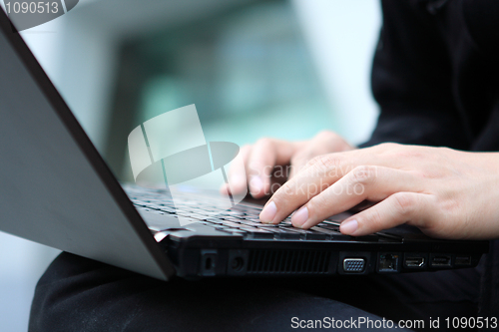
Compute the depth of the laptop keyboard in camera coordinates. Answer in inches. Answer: It's roughly 13.9in from the lens.
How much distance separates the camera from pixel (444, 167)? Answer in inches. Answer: 15.0in.
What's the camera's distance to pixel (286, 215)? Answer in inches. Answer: About 14.0in.
